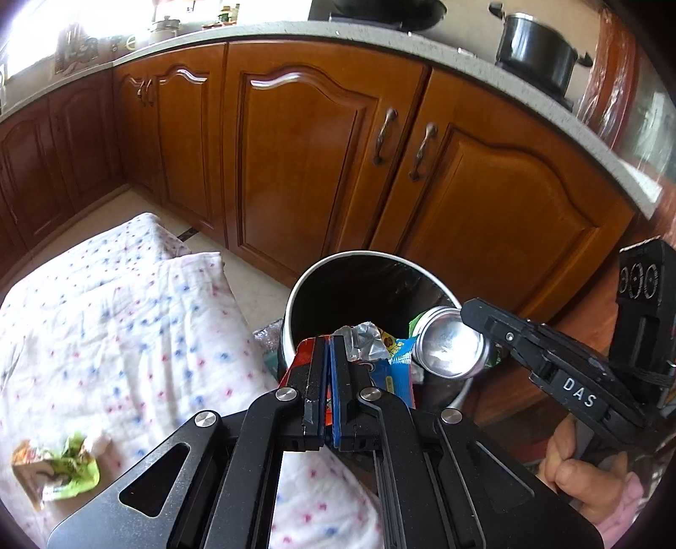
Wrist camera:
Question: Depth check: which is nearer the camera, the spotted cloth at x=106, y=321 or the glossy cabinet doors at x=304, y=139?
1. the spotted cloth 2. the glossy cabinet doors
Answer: 1

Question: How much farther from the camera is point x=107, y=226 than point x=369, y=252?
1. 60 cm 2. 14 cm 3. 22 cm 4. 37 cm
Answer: 1

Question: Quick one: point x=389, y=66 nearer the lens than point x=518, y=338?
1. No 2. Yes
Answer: 1

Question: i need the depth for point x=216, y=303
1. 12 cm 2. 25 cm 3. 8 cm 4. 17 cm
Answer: 2

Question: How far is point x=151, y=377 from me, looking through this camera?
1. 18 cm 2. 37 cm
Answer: 1

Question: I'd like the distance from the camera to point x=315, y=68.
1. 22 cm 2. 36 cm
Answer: 2

